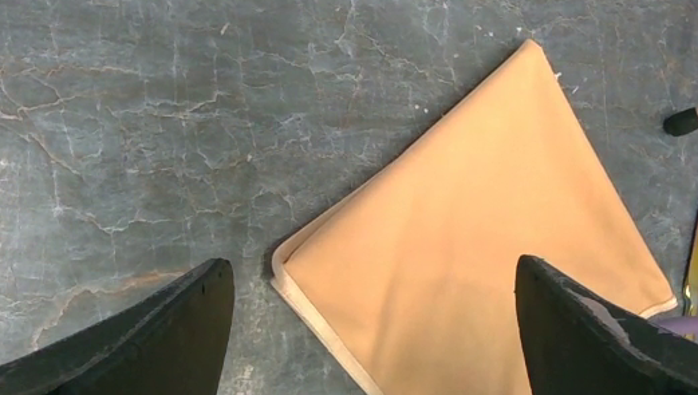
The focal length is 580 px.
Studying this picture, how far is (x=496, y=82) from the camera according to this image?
390 mm

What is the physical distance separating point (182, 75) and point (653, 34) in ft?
1.255

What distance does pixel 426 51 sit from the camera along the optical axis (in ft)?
1.238

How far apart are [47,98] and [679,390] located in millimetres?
299

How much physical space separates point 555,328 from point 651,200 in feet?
1.372

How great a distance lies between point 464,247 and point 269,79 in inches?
6.69

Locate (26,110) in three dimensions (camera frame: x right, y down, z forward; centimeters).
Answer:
(-15.5, -4.2, 28.5)

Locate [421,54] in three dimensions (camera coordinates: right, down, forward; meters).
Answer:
(0.048, -0.094, 0.376)

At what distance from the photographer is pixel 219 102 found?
1.059 feet

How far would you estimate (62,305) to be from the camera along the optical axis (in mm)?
293

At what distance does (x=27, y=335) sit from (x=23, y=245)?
0.044m

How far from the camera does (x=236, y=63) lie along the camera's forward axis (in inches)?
12.86

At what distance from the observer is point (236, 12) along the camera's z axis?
0.326 m

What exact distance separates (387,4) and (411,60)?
0.038 meters

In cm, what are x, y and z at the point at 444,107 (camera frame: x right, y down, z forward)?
(6.4, -6.0, 38.4)

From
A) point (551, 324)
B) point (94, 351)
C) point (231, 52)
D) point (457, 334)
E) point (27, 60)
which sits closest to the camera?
point (94, 351)

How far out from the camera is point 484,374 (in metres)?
0.402

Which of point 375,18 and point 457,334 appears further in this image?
point 457,334

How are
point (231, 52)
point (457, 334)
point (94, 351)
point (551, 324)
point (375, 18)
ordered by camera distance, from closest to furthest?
point (94, 351)
point (551, 324)
point (231, 52)
point (375, 18)
point (457, 334)

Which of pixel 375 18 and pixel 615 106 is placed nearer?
pixel 375 18

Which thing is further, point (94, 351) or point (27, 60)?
point (27, 60)

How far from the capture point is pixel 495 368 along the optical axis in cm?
40.6

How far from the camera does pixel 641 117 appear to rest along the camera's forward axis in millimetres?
464
